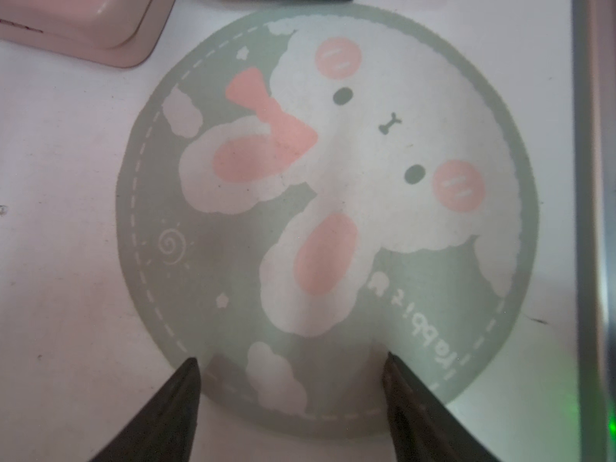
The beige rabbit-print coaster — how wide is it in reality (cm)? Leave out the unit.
17.3
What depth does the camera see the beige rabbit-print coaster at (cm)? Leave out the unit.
10.7
